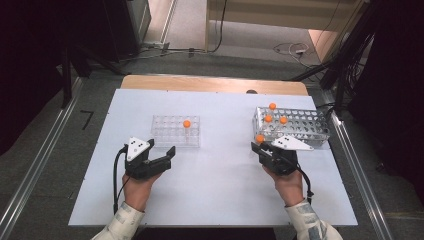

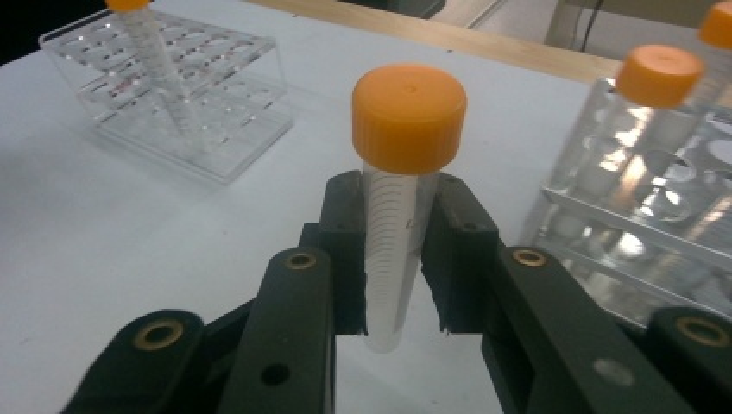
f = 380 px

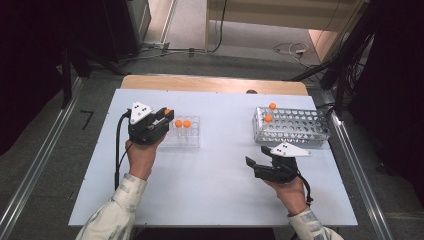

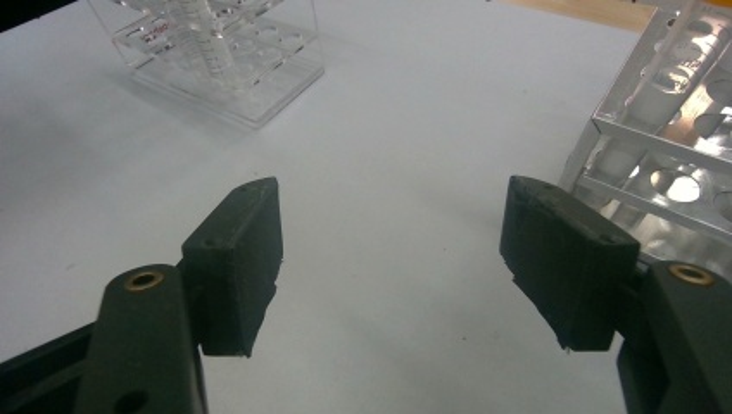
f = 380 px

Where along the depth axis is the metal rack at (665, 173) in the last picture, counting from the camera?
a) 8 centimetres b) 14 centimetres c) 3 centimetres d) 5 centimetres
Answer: b)
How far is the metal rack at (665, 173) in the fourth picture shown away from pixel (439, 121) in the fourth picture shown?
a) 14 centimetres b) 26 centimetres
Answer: a)
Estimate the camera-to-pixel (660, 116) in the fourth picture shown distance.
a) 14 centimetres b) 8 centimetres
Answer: a)
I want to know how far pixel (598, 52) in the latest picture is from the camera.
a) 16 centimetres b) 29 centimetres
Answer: b)
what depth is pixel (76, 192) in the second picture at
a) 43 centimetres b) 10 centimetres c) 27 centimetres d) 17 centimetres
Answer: c)
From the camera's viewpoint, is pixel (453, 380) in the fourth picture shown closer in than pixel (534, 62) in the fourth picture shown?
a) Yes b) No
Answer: a)
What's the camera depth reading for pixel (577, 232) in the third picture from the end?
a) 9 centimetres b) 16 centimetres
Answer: b)
